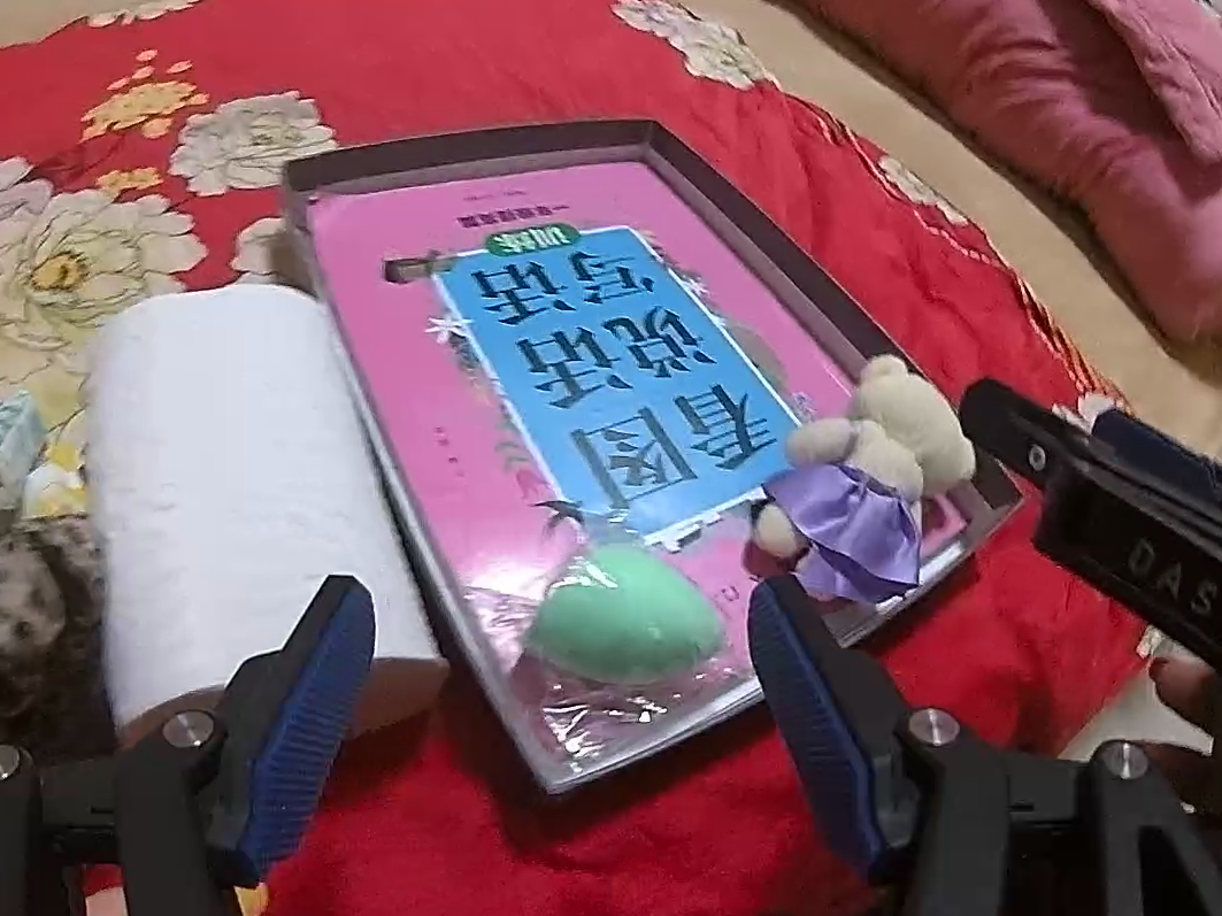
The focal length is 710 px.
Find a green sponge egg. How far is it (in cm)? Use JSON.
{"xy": [625, 624], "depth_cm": 18.6}
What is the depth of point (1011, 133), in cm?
54.8
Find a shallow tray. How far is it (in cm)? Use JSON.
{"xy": [804, 274], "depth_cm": 34.2}
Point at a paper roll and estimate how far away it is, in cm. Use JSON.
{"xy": [235, 475], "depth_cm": 16.3}
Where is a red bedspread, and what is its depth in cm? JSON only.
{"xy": [459, 61], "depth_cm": 50.3}
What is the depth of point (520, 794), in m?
0.183
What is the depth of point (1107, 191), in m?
0.455
